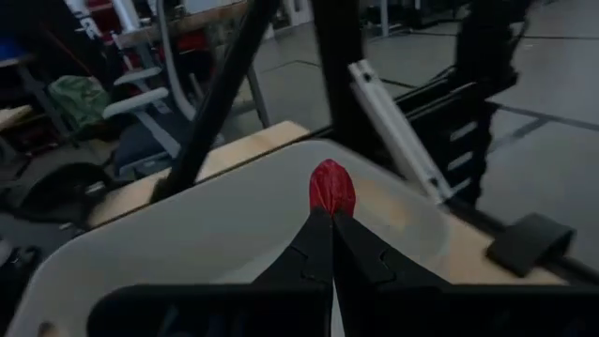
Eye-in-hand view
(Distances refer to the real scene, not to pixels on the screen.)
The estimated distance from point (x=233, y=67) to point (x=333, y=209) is 20 cm.
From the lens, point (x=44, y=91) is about 333 cm away.
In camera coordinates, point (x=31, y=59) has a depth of 320 cm.
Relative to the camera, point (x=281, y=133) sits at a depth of 46 cm.
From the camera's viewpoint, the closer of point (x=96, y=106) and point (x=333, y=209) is point (x=333, y=209).
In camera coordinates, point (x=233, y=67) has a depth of 27 cm.
